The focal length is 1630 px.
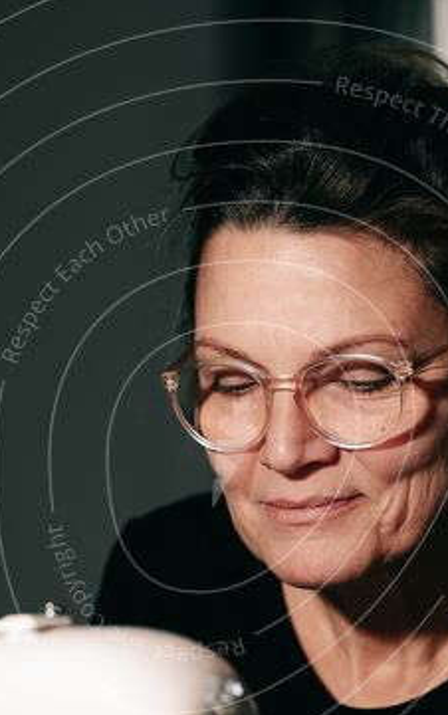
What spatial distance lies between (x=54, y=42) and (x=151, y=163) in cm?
10

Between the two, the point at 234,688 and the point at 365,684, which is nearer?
the point at 234,688

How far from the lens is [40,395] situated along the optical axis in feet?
3.37

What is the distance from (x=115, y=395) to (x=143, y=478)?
2.7 inches

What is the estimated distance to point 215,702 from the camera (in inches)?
21.3

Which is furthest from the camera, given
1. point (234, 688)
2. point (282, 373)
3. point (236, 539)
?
point (236, 539)

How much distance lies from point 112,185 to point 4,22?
12 cm

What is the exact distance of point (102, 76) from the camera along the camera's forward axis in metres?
1.07

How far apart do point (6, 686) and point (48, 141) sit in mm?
542

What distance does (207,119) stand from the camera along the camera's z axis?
1.02 meters

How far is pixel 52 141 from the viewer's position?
103 centimetres

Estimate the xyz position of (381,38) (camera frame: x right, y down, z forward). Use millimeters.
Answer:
(134, -269, 1406)

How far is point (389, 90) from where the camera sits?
3.10 feet

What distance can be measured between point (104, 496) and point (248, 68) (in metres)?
0.34

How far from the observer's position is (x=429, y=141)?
2.99 feet

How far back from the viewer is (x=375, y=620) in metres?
0.96

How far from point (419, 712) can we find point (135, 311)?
1.05 feet

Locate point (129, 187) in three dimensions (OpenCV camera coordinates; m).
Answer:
(-0.06, -0.11, 1.07)

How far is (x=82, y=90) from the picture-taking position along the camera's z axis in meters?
1.06

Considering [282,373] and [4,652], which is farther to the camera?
[282,373]

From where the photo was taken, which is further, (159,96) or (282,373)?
(159,96)

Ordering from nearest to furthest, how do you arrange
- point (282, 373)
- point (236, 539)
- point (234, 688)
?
point (234, 688) → point (282, 373) → point (236, 539)

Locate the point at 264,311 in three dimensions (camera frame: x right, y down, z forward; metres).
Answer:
(0.02, -0.02, 0.85)
